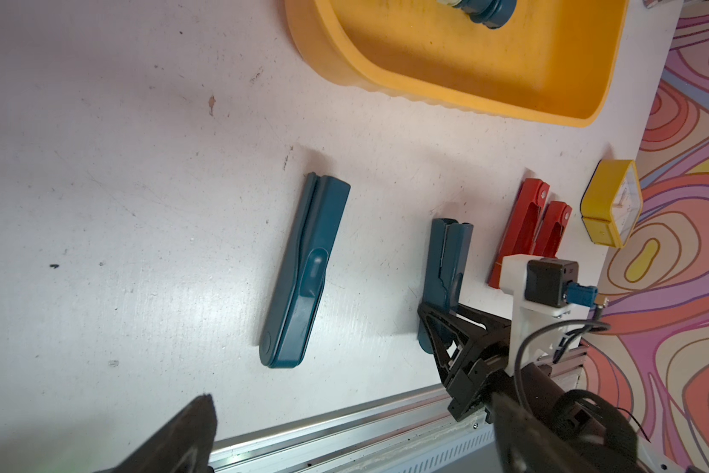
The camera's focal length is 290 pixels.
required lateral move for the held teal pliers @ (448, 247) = Right.
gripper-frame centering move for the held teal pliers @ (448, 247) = 10.2 cm to the right; 4.1 cm down.
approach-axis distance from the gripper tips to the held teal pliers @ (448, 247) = 19.9 cm.
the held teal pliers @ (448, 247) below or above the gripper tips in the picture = Above.
